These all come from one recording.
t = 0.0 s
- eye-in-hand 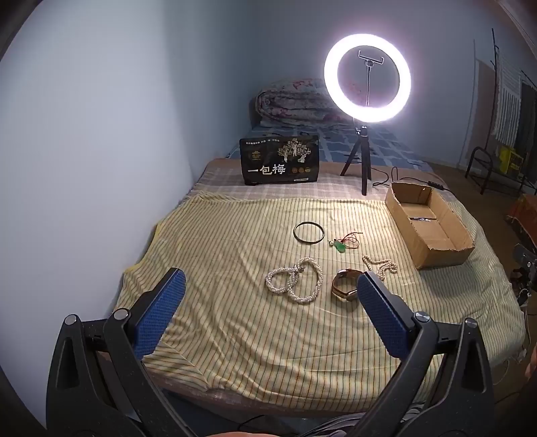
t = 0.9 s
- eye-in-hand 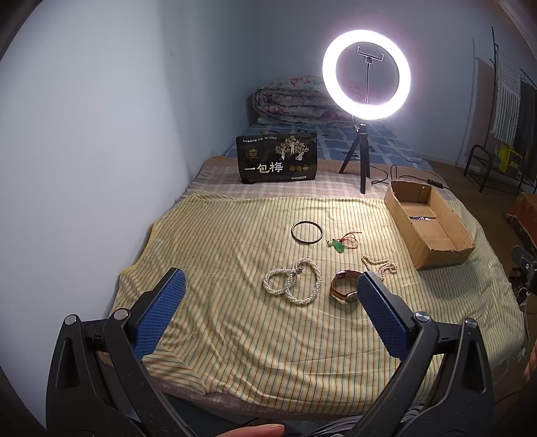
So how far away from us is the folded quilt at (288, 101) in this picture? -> From the viewpoint of this photo, the folded quilt at (288, 101) is 115.9cm away.
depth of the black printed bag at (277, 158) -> The estimated depth of the black printed bag at (277, 158) from the camera is 59.6cm.
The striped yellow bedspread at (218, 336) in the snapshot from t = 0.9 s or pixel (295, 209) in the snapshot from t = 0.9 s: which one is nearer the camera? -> Comparing the striped yellow bedspread at (218, 336) in the snapshot from t = 0.9 s with pixel (295, 209) in the snapshot from t = 0.9 s, the nearer to the camera is the striped yellow bedspread at (218, 336) in the snapshot from t = 0.9 s.
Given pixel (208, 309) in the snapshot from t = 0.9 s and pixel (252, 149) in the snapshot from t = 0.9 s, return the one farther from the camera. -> For pixel (208, 309) in the snapshot from t = 0.9 s versus pixel (252, 149) in the snapshot from t = 0.9 s, the deeper object is pixel (252, 149) in the snapshot from t = 0.9 s.
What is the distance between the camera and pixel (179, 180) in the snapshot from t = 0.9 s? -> Looking through the camera, pixel (179, 180) in the snapshot from t = 0.9 s is about 58.5cm away.
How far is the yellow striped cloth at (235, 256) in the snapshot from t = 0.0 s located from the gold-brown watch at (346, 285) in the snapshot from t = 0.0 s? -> The direct distance between the yellow striped cloth at (235, 256) in the snapshot from t = 0.0 s and the gold-brown watch at (346, 285) in the snapshot from t = 0.0 s works out to 22.4cm.
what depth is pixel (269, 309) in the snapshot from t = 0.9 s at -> Relative to the camera, pixel (269, 309) in the snapshot from t = 0.9 s sits at a depth of 31.4cm.
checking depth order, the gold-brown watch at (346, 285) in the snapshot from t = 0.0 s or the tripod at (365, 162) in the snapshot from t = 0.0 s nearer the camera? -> Checking the gold-brown watch at (346, 285) in the snapshot from t = 0.0 s against the tripod at (365, 162) in the snapshot from t = 0.0 s, the one with less depth is the gold-brown watch.
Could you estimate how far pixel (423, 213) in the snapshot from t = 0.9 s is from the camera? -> The distance between the camera and pixel (423, 213) in the snapshot from t = 0.9 s comes out to 46.4cm.
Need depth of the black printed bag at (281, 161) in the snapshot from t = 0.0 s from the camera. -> The picture puts the black printed bag at (281, 161) in the snapshot from t = 0.0 s at a depth of 60.8cm.
